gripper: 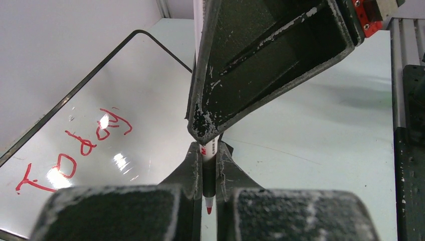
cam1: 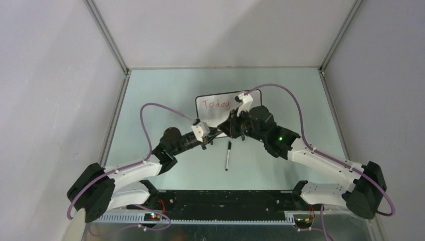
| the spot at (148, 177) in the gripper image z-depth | 269 mm |
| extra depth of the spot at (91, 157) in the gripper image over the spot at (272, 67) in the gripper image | 139 mm |
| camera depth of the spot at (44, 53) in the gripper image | 512 mm |
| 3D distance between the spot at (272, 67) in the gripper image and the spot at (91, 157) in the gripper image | 223 mm |
